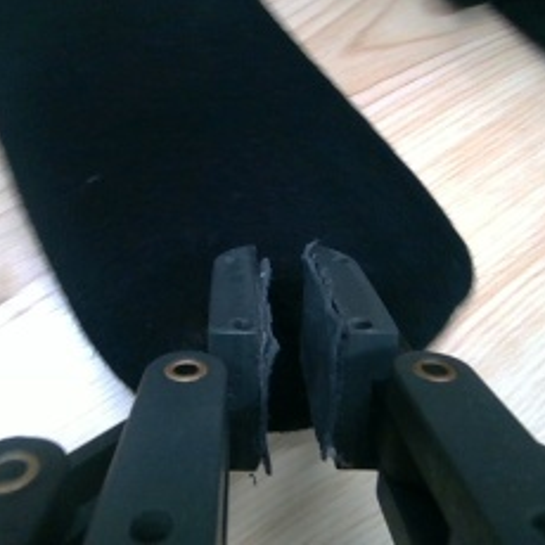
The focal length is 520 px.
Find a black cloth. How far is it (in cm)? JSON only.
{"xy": [195, 150], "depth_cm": 11.4}
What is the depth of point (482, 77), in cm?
14.5
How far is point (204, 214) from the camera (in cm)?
10.7
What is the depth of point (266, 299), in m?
0.09
